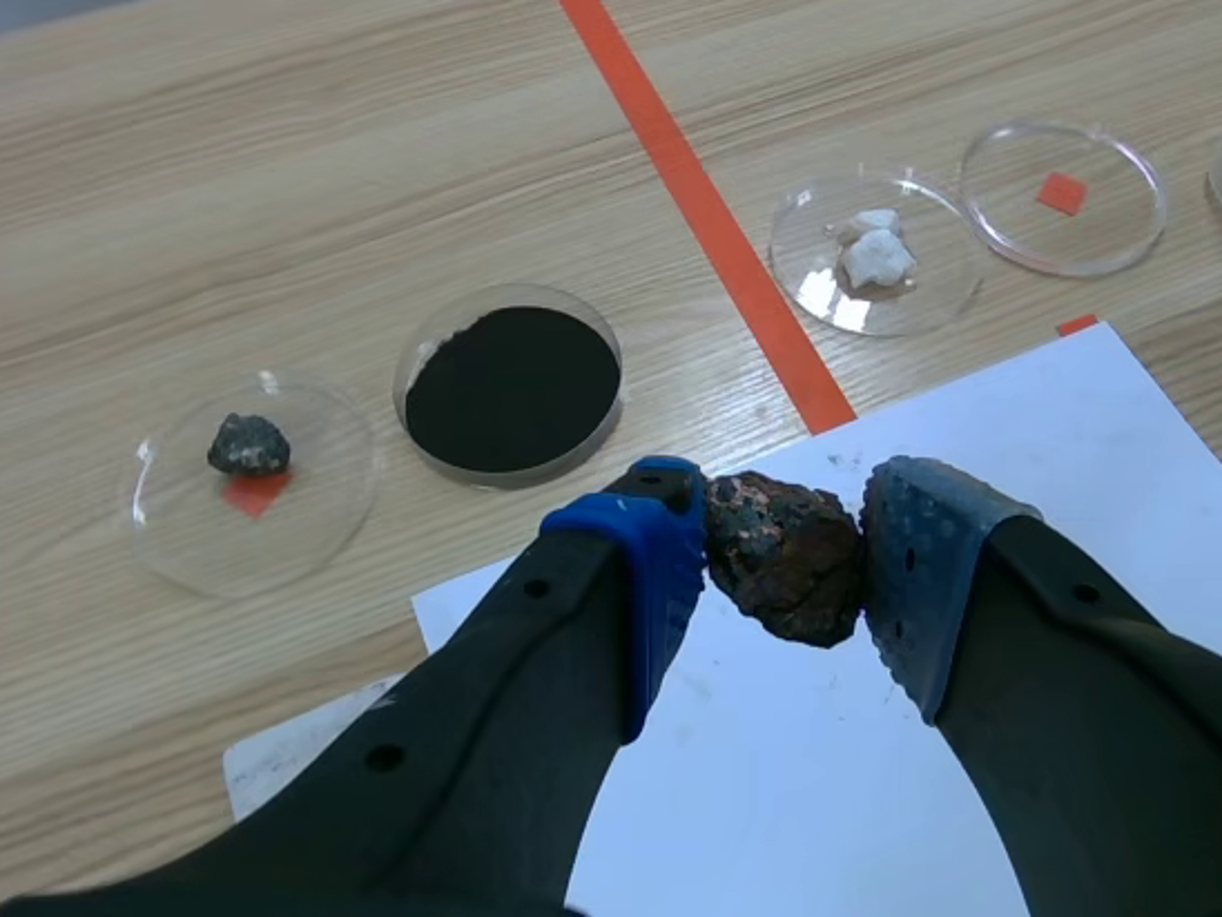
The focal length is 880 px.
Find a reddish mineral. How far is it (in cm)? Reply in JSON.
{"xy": [790, 567], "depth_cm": 15.0}
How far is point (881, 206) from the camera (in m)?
0.389
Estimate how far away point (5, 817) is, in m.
0.271
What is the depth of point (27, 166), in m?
0.399
